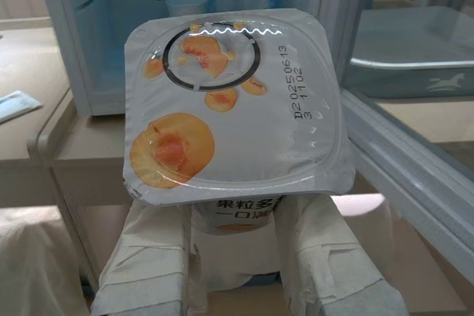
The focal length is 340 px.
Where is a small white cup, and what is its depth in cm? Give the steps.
Location: (190, 4)
Endpoints: (167, 7), (207, 2)
Size in pixels = sqrt((207 - 167)^2 + (7 - 2)^2) = 40 px
Real size ≈ 6.6 cm
Depth = focal length * real size / size in pixels = 340 * 6.6 / 40 = 56.1 cm
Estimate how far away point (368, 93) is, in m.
0.42
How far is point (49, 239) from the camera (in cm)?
77.7
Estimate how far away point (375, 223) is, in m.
0.74
